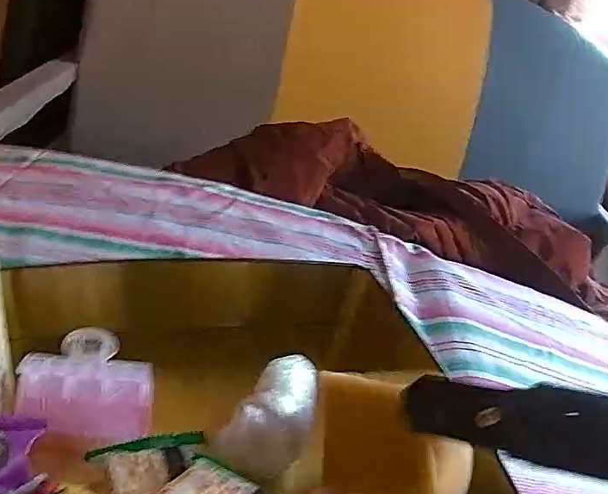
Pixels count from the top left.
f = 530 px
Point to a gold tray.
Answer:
(188, 304)
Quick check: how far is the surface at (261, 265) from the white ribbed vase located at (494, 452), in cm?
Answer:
I can't answer that: there isn't a white ribbed vase in the photo.
